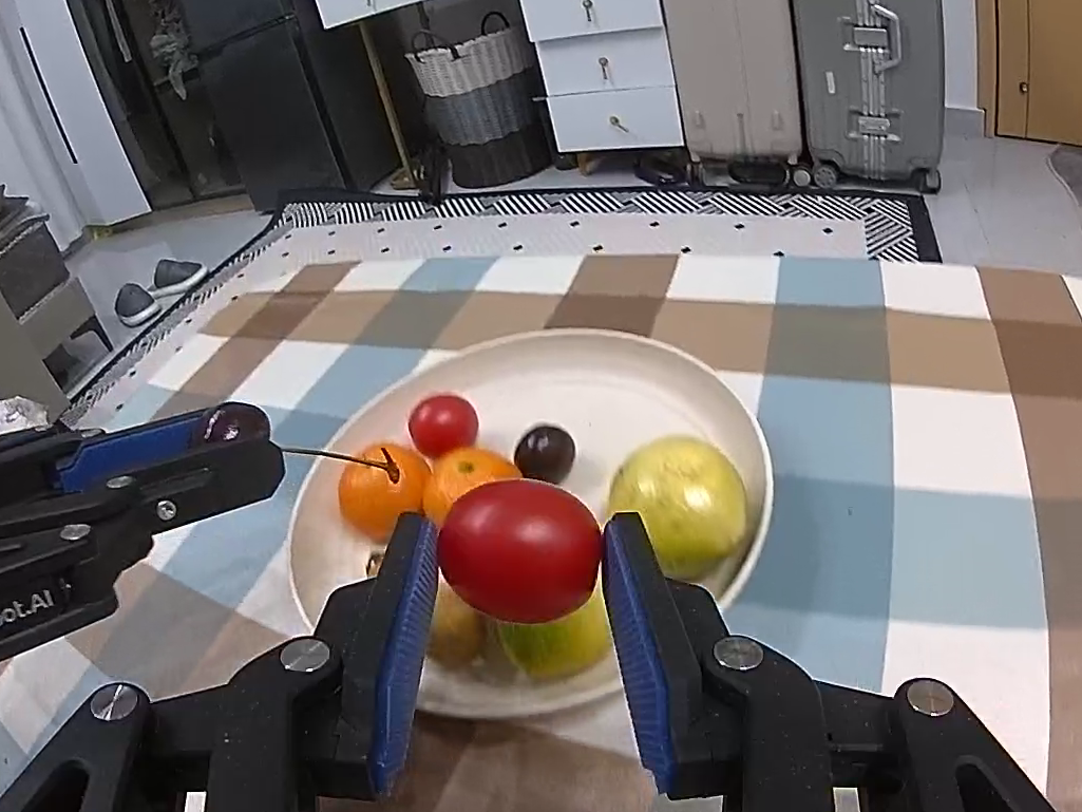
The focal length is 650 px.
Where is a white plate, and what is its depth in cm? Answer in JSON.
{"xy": [619, 391], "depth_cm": 31.0}
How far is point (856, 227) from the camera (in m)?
1.28
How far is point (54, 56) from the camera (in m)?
2.25
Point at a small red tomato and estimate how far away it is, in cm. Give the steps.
Pixel: (442, 425)
Opposite edges: (409, 435), (475, 412)
Size in the image = √((475 − 409)² + (435 − 412)²) = 70 px
Actual size ≈ 3.2 cm
Distance = focal length × actual size ÷ size in the image = 650 × 3.2 ÷ 70 = 29.7 cm
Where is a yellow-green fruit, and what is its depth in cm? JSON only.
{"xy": [683, 486], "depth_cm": 20.3}
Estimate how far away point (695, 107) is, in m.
1.49
